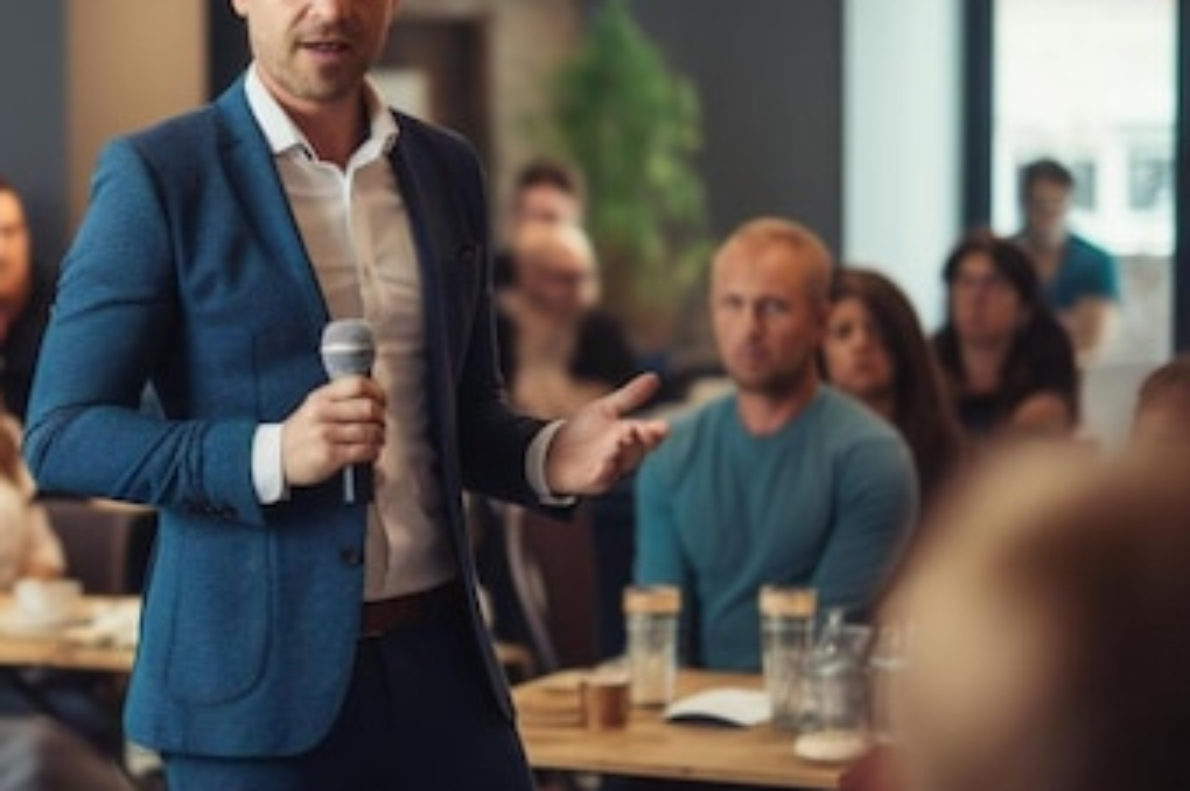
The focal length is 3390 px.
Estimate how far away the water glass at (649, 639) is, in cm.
514.1
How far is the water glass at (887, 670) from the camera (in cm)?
471.9
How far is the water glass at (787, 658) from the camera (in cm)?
491.8
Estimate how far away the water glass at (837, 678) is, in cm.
478.9
